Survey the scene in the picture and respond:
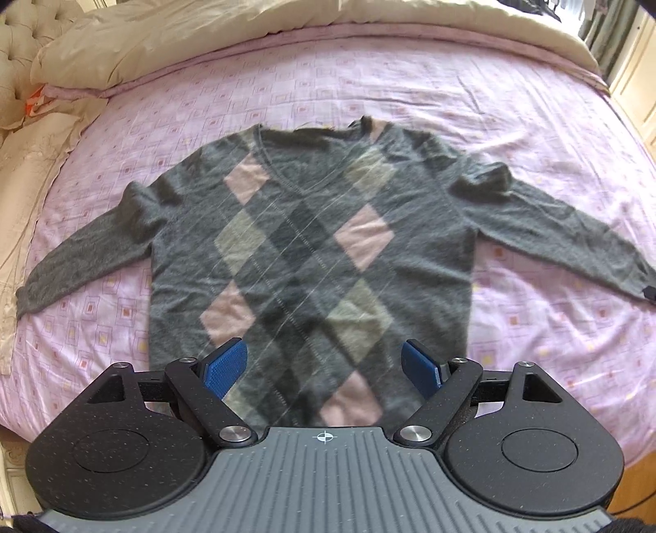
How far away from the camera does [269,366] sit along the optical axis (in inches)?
12.32

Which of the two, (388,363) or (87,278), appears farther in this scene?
(87,278)

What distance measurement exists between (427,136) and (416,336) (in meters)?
0.290

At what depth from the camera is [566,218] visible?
1.105 ft

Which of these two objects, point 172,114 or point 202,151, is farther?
point 172,114

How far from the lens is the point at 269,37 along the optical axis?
56.5cm

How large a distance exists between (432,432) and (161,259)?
394 millimetres

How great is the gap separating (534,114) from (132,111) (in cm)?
87.7

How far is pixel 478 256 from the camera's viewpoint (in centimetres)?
33.6

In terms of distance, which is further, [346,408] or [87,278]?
[87,278]

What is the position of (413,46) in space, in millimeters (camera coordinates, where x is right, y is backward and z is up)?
(203, -534, 522)

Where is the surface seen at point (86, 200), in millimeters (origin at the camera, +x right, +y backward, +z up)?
(-462, -446, 143)

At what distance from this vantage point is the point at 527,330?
296 mm

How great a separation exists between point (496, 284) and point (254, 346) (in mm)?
289

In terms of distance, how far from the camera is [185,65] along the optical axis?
1.920ft

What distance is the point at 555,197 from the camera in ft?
1.185

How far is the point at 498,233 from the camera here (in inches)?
13.28
